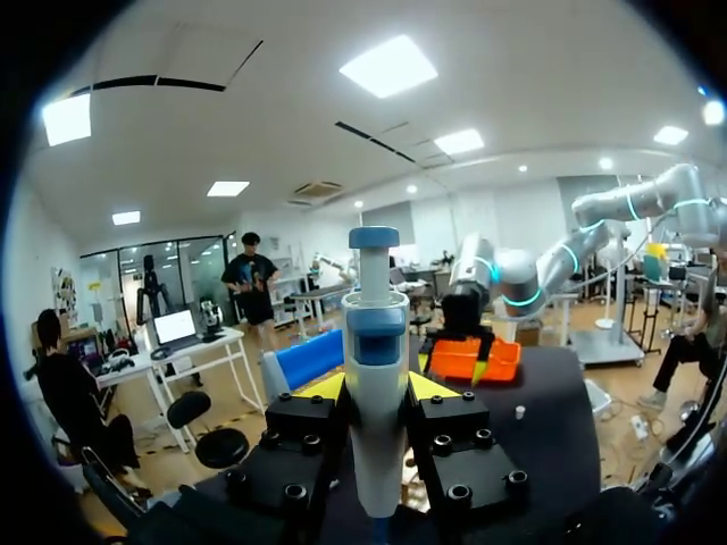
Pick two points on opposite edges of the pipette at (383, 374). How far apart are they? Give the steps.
True size ≈ 2.6 cm
Endpoints: (344, 374), (408, 374)
Size in pixels = 408 - 344 = 64 px
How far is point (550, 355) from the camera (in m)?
0.66
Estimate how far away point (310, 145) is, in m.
2.50
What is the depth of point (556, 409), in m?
0.40
